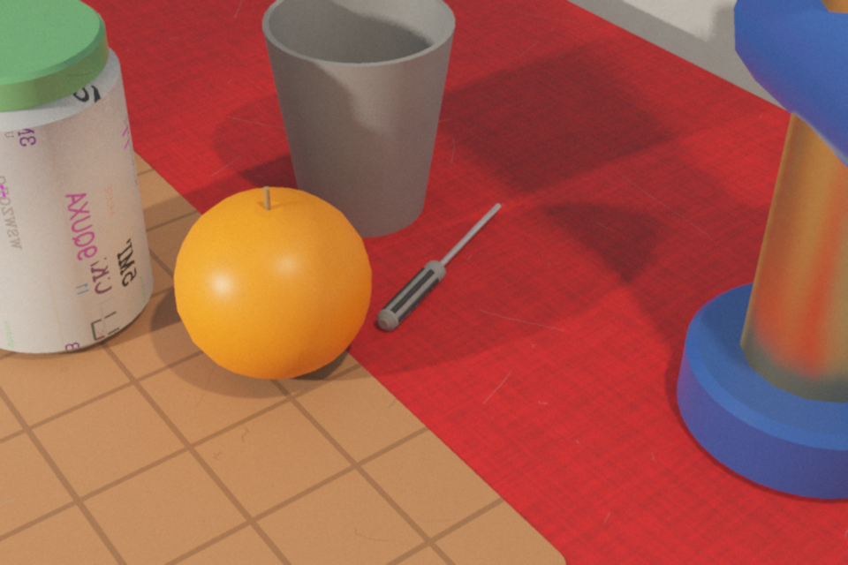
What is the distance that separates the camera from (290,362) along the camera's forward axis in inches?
19.99

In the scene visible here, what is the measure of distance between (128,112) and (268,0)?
0.537 feet

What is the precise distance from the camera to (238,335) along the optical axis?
0.497 meters

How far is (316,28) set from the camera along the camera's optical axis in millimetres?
623

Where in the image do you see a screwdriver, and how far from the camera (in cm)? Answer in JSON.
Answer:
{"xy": [422, 283], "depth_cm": 57.9}

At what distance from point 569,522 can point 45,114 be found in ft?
0.843

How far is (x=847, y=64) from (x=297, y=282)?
221 mm

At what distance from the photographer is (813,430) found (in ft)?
1.546

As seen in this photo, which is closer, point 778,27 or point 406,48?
point 778,27

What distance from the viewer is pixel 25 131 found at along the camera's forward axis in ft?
1.566

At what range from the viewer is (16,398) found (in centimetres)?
52.9

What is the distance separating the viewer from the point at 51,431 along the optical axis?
0.514 m

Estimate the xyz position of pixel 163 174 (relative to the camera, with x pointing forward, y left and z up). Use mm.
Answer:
(668, 140, 58)

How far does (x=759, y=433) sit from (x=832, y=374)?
0.117 ft

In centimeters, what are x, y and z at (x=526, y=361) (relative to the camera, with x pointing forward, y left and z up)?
(55.3, -4.6, -3.5)

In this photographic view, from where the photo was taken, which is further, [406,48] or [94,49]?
[406,48]

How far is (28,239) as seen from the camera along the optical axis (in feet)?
1.661

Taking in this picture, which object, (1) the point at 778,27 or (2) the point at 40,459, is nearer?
(1) the point at 778,27
